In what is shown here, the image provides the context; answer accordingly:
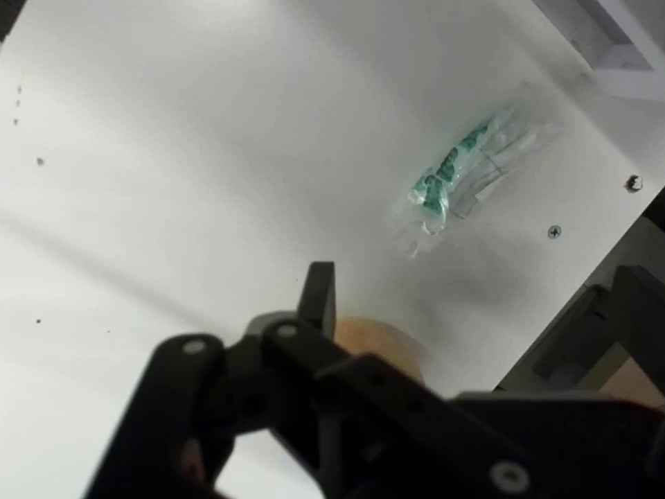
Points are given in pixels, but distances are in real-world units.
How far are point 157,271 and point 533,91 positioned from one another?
0.200 meters

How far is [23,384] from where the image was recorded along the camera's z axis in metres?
0.263

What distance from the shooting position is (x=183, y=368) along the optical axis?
10.2 cm

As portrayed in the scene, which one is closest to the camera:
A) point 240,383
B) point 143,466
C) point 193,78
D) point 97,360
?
point 143,466

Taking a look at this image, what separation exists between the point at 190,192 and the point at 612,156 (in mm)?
214

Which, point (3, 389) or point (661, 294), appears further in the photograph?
point (3, 389)

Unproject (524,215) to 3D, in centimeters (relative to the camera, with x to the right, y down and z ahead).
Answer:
(10.2, -1.8, 26.3)

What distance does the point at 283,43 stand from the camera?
22.0cm

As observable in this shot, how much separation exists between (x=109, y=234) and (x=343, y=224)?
4.20 inches

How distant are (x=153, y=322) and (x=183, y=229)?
51 mm

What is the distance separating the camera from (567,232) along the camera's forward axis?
271 mm

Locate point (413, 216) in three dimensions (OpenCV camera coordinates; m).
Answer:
(0.041, -0.017, 0.253)

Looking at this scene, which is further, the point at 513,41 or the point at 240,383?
the point at 513,41

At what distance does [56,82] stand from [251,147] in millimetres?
79

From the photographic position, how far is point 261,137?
23.2 cm

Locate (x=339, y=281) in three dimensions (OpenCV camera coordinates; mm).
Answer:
(4, 16, 262)

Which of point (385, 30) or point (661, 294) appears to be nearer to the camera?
point (661, 294)

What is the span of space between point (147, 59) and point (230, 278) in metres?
0.103

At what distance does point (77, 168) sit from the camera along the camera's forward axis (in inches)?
9.00

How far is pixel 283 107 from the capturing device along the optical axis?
22.9 cm

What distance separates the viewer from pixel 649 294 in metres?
0.130

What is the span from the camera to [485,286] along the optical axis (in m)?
0.276

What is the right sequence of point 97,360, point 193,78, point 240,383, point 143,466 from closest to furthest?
1. point 143,466
2. point 240,383
3. point 193,78
4. point 97,360
